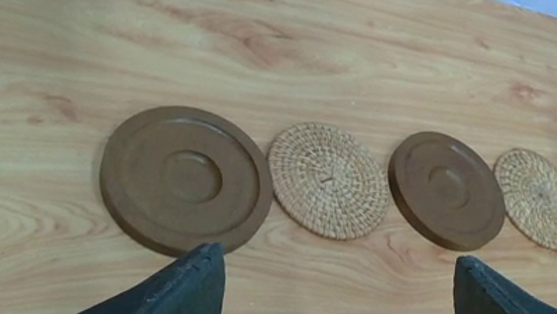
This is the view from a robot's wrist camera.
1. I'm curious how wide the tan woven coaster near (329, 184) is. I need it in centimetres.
roughly 10 cm
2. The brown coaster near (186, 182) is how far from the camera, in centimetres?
It's about 35 cm away.
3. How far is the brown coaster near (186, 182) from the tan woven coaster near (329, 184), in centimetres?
It comes to 11 cm.
